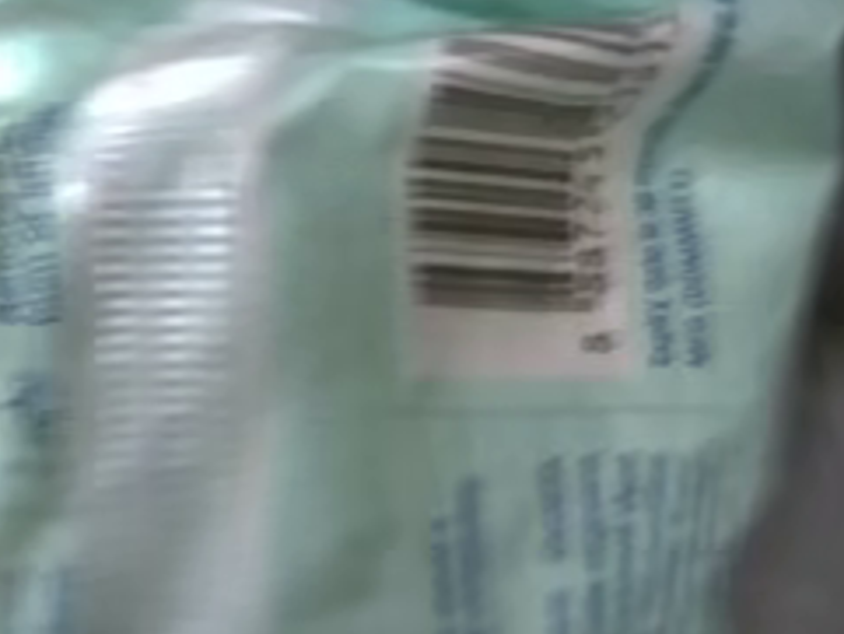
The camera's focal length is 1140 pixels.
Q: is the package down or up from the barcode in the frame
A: down
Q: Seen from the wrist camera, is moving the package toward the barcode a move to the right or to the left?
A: right
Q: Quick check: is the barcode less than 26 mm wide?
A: yes
